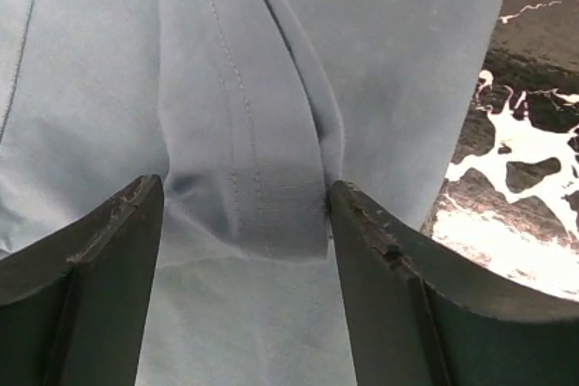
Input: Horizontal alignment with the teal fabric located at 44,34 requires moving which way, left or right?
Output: Easy: left.
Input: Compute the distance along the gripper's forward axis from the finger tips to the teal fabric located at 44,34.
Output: Close to 78mm.
